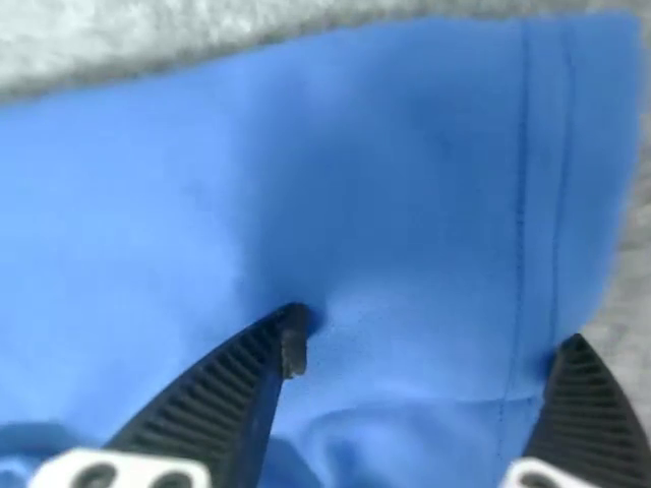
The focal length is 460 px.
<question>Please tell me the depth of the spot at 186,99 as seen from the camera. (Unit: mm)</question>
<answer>102mm</answer>
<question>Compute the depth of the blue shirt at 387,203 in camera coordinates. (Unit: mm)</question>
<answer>109mm</answer>
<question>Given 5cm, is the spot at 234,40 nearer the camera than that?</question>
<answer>no</answer>
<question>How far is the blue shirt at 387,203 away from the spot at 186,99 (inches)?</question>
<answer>2.0in</answer>
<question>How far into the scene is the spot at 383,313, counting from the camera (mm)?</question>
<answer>120mm</answer>
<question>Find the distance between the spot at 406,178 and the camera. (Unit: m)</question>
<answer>0.106m</answer>
